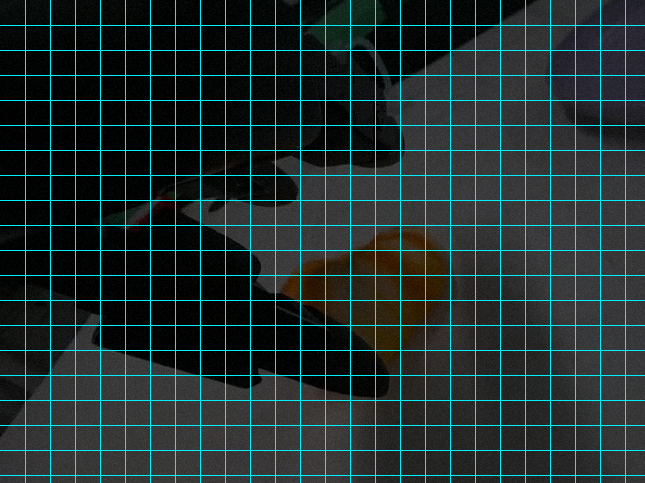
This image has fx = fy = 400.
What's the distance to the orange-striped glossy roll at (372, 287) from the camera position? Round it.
Approx. 0.18m.
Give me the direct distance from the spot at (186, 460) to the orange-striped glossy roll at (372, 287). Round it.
Approx. 0.16m.
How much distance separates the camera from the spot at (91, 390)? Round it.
Approx. 0.39m.
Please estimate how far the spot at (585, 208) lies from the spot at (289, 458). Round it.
Approx. 0.20m.
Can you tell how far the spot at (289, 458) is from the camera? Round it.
Approx. 0.20m.
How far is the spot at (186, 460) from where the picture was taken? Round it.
Approx. 0.24m.
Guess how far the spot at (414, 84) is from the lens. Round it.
Approx. 0.50m.
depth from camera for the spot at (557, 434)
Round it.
Approx. 0.14m.
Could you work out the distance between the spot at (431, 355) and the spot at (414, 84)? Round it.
Approx. 0.41m.
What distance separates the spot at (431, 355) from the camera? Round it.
Approx. 0.19m.
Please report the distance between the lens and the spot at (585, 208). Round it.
Approx. 0.20m.
